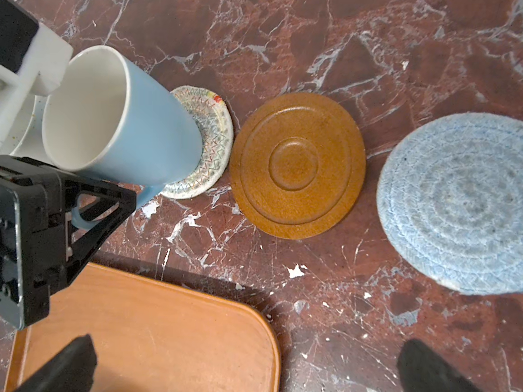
**So is the light blue cup at [118, 131] left of the fingers, or right of them?**
Left.

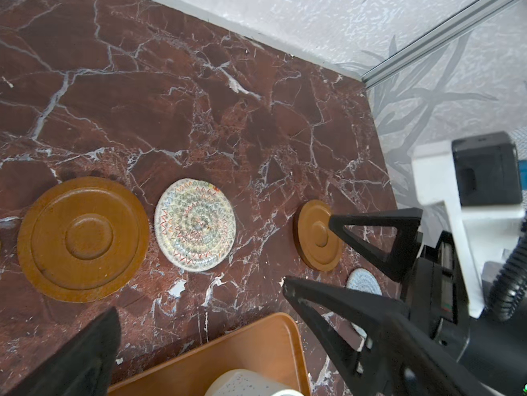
**So is the marble at [37, 79] left of the fingers, or right of them?**
Left.

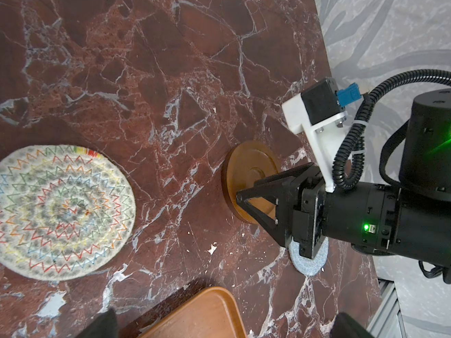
**So is the brown coaster at [251, 163] left of the fingers, or right of them?**
Right.

